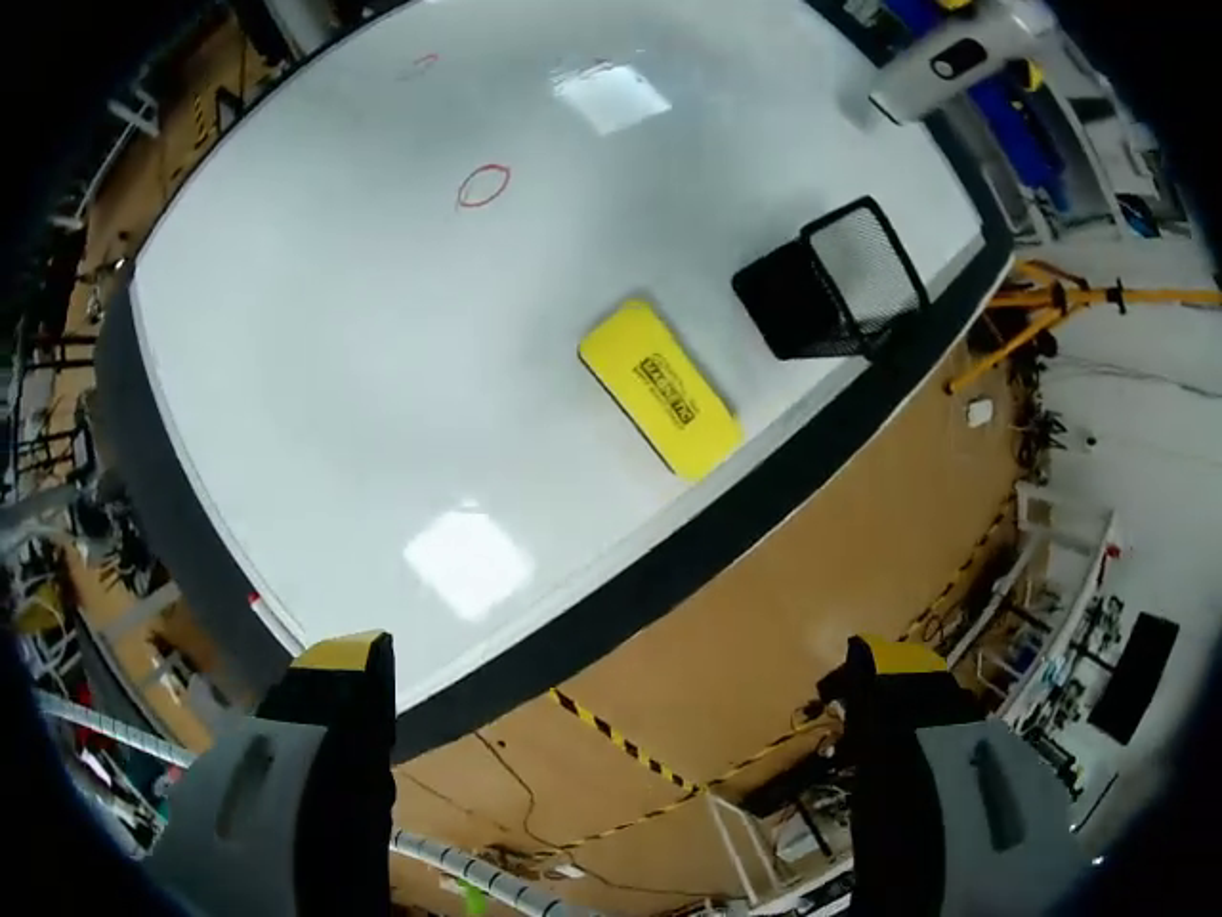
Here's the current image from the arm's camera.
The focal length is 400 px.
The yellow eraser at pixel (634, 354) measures 5.1cm across.
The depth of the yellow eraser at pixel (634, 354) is 22.8cm.
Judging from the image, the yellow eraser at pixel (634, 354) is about 11.0cm long.
